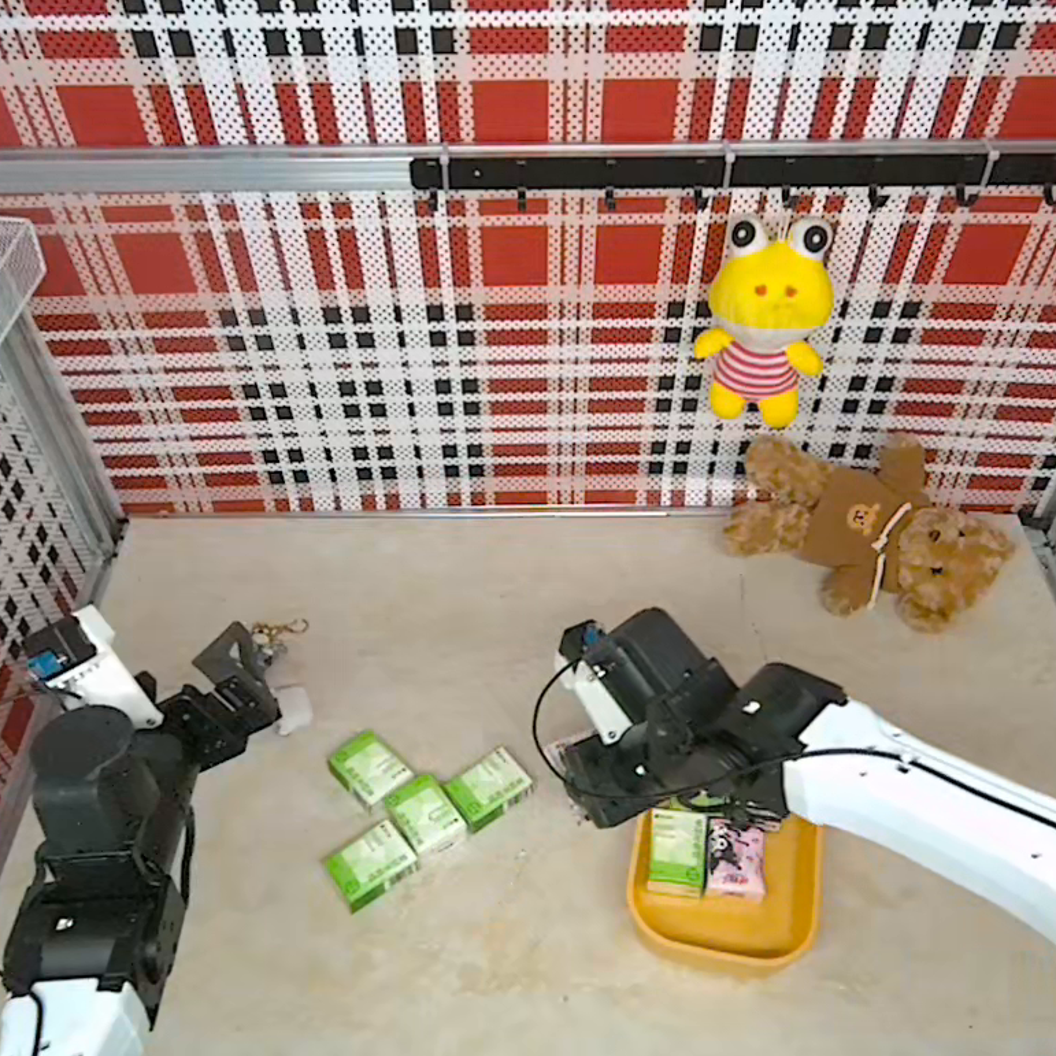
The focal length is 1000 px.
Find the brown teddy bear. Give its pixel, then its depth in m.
(877, 536), 1.113 m
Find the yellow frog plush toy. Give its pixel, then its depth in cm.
(759, 354), 100.3 cm
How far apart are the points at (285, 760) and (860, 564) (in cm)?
66.1
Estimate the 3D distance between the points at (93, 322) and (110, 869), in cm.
71.2
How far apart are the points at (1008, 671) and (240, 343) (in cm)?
91.2
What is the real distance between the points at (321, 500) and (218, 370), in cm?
21.7
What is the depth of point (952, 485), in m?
1.250
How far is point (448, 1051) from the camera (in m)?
0.849
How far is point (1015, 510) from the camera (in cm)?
126.3
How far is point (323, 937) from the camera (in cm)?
91.5
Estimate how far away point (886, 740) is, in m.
0.560
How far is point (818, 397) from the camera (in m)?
1.171
